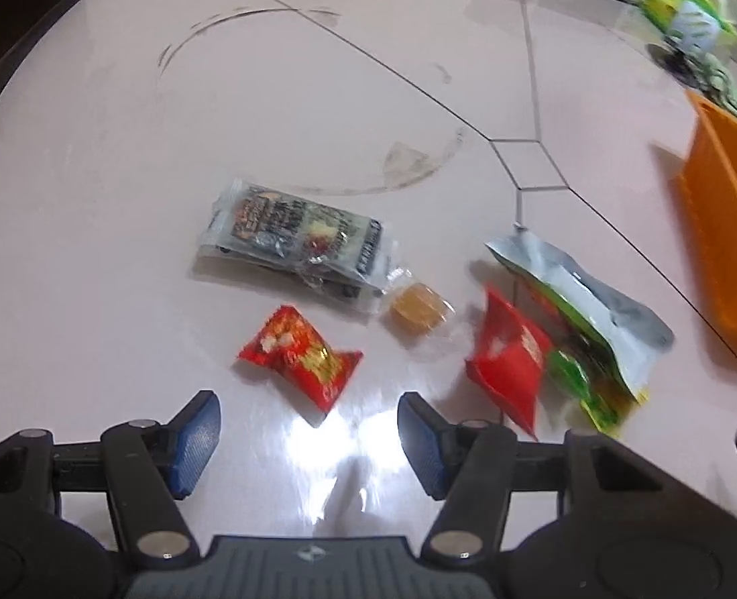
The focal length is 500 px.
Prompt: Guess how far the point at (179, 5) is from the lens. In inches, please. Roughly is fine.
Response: About 14 in.

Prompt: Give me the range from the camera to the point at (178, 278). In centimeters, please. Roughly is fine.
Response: About 22 cm.

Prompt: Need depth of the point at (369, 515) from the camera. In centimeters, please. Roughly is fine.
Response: About 19 cm.

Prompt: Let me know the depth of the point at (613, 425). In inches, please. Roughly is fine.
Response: About 9 in.

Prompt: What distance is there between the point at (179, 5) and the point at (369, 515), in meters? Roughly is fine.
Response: About 0.40 m.

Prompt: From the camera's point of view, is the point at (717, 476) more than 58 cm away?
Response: No.

